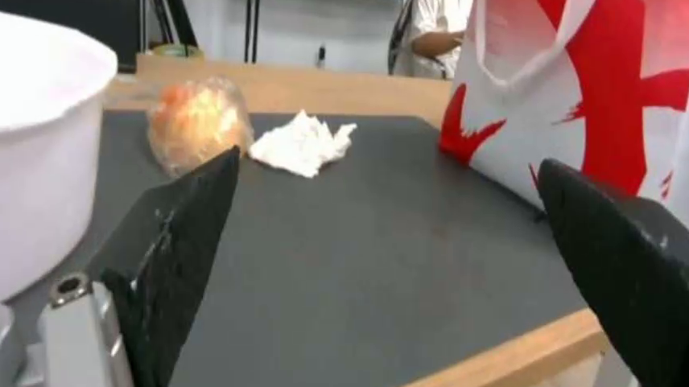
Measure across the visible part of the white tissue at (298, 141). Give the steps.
Actual span: about 9.7 cm
Edge pixels: (265, 133), (345, 154)
Span in the image = sqrt((345 - 265)^2 + (154 - 133)^2) = 83 px
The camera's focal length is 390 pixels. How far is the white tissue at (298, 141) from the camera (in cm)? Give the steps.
Distance from the camera = focal length * actual span / span in the image = 390 * 9.7 / 83 = 45.6 cm
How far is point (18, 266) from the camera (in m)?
0.21
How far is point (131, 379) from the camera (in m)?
0.08
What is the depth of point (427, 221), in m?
0.40
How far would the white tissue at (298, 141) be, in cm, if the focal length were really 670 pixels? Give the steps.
Distance from the camera = focal length * actual span / span in the image = 670 * 9.7 / 83 = 78.3 cm
